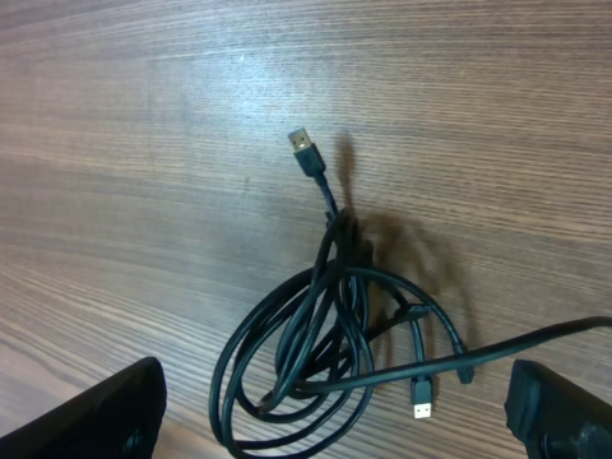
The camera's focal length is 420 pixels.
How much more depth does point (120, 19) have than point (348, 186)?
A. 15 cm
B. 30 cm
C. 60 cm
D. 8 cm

D. 8 cm

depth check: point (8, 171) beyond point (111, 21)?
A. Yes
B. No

A. Yes

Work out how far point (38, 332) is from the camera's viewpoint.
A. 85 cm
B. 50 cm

B. 50 cm

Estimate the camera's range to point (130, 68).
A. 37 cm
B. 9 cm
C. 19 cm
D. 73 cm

A. 37 cm

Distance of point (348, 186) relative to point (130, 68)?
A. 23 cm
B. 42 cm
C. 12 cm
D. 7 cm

A. 23 cm

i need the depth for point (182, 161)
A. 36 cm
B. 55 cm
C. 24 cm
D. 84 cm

A. 36 cm

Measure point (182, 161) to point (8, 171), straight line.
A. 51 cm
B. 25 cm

B. 25 cm

